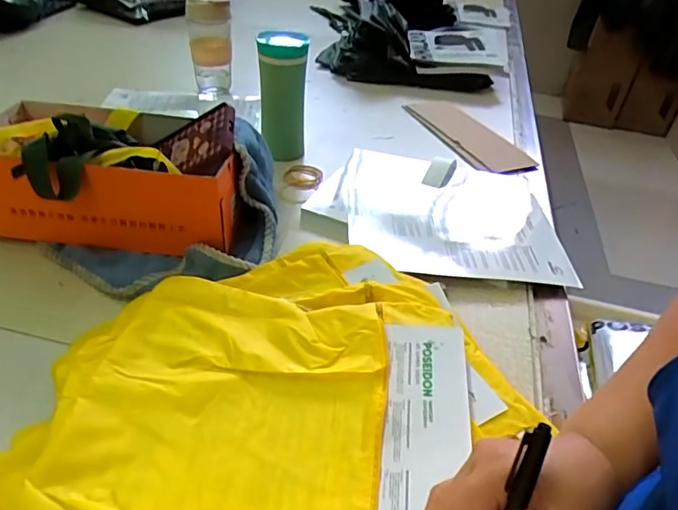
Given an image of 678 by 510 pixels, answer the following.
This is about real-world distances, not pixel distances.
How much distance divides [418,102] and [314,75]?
0.256 meters

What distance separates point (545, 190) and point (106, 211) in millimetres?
753

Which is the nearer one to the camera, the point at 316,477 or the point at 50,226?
the point at 316,477

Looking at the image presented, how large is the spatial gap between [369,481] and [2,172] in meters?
0.495

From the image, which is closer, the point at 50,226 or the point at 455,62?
the point at 50,226

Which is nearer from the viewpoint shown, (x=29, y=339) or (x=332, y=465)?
(x=332, y=465)

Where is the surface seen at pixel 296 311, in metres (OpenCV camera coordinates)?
(-0.041, 0.055, 0.499)

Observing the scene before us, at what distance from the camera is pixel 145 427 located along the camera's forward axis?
1.321ft

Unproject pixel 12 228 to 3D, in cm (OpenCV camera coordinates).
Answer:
(-38.6, -3.1, 60.5)

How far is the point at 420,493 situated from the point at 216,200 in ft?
1.180

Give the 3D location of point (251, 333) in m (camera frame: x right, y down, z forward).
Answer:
(-0.082, 0.073, 0.478)

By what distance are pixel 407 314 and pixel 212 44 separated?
2.448ft

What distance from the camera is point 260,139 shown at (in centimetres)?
65.5

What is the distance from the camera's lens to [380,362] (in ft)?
1.445

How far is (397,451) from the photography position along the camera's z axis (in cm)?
39.0

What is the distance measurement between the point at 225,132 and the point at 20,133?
22.3 cm

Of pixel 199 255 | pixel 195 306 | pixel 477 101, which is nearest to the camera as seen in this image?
pixel 195 306

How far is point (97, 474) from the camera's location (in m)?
0.371

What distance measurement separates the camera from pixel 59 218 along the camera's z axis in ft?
1.937

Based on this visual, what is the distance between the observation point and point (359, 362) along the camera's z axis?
0.446 meters

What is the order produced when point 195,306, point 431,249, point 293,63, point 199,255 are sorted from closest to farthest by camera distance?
1. point 195,306
2. point 199,255
3. point 431,249
4. point 293,63

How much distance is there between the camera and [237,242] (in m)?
0.648

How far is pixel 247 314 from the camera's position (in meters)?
0.496
